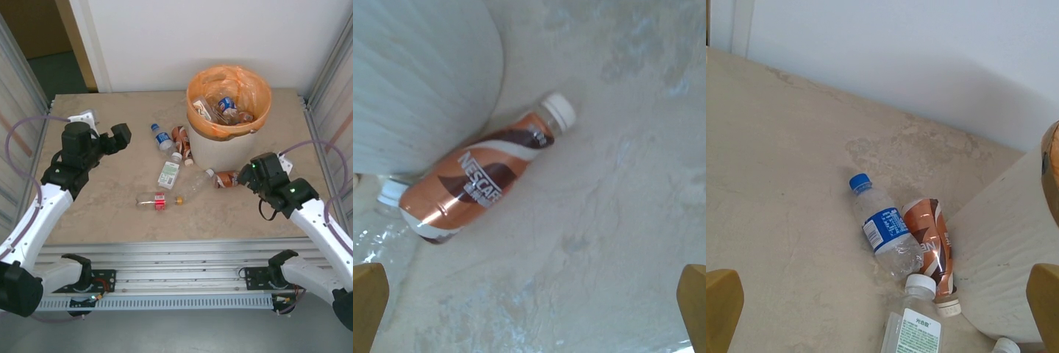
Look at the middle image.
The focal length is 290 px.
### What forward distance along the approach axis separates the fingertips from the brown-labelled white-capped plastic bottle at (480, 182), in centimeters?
13.3

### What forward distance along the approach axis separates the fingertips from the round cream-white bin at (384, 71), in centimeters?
10.0

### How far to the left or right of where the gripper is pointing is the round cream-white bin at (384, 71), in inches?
left: 3.3

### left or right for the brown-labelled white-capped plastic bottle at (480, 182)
left

